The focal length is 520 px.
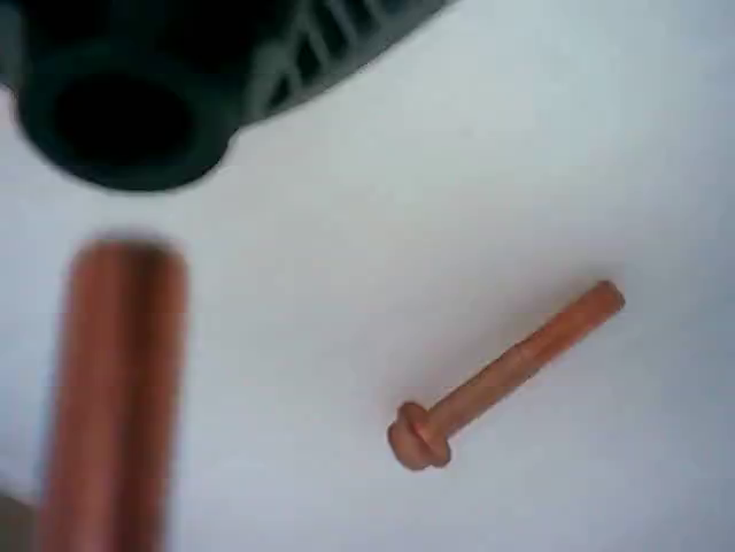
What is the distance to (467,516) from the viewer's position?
29.1cm

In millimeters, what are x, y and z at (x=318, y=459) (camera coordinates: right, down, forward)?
(-33, 99, 282)

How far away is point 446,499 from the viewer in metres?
0.290

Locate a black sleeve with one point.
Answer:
[115,114]

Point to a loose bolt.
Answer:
(507, 374)

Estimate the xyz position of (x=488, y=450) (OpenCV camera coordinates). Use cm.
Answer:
(6.0, 9.6, 28.8)

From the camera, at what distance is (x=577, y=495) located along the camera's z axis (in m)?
0.205

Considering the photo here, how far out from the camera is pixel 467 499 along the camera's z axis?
0.952 ft

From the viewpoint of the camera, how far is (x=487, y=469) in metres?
0.289

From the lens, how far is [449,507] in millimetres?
290

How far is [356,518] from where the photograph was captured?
288mm

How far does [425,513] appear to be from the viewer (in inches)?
11.42
